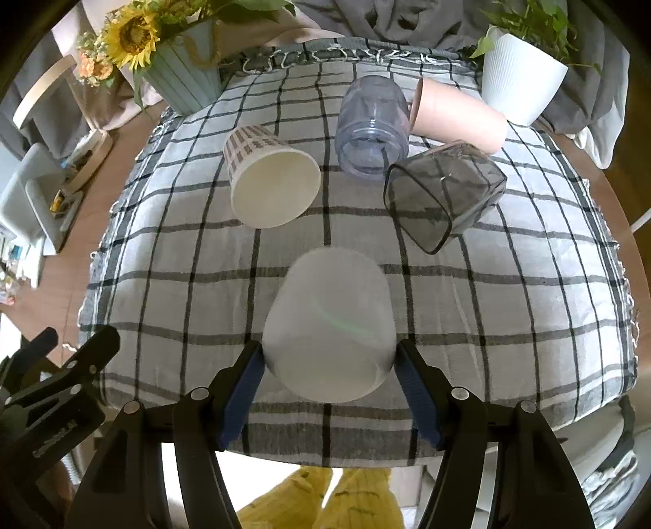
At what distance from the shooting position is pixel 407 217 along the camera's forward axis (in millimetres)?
187

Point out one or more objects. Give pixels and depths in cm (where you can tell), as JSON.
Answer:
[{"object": "smoky square glass", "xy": [444, 195]}, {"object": "frosted white cup", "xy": [330, 322], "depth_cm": 10.1}, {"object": "plaid cloth", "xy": [509, 305], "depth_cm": 16.9}, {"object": "pink cup", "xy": [456, 114], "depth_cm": 19.0}, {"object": "clear bluish jar", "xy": [372, 130]}, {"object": "sunflower vase", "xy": [187, 69]}]

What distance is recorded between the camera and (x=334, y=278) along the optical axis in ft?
0.383

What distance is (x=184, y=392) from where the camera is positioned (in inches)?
6.42

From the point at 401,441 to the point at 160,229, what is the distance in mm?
298

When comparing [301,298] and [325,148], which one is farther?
[325,148]

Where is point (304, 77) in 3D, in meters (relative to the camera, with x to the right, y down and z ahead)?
(-0.042, -0.342, 0.322)

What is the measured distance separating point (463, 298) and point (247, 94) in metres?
0.423

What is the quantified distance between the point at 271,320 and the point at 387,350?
52 millimetres

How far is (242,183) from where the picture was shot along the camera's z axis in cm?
15.6

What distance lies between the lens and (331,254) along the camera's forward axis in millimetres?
130

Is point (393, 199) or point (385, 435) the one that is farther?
point (393, 199)

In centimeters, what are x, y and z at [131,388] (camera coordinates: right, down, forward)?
(-18.6, 10.3, 16.5)

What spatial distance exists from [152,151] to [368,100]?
33.7 centimetres

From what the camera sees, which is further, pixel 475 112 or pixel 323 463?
pixel 475 112

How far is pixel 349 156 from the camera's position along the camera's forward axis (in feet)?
0.643

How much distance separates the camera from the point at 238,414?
0.072 metres

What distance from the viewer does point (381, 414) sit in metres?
0.150
